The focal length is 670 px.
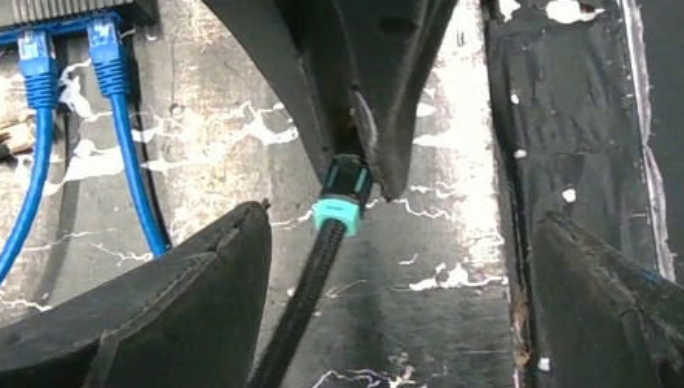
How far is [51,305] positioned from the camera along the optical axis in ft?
1.000

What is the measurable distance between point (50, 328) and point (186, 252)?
0.107ft

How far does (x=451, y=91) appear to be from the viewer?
310 millimetres

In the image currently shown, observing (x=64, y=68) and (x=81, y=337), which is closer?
(x=81, y=337)

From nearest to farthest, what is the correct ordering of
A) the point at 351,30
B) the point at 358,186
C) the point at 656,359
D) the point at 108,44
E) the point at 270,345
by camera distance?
the point at 656,359, the point at 351,30, the point at 270,345, the point at 358,186, the point at 108,44

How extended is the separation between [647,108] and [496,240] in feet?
0.321

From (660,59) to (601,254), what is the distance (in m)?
0.243

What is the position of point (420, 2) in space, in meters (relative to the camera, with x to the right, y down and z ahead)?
(0.015, -0.035, 0.120)

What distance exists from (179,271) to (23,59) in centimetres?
23.0

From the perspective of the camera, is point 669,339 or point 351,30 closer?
point 669,339

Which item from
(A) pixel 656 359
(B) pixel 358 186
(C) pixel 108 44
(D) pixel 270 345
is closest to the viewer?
(A) pixel 656 359

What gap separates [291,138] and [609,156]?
0.151 meters

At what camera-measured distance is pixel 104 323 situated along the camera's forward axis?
8.6cm

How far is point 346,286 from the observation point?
0.998 ft

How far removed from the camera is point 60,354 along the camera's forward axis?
7.2cm

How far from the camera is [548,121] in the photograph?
1.020ft

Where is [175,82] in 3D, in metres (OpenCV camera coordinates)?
(-0.075, -0.051, 0.311)

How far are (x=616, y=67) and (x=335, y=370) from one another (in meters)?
0.194

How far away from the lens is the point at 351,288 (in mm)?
304

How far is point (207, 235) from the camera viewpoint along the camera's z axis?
0.415 ft

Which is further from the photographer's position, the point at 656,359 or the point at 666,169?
the point at 666,169

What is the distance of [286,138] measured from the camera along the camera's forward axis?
30.9 centimetres

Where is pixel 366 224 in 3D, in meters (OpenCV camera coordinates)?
(0.012, 0.014, 0.306)
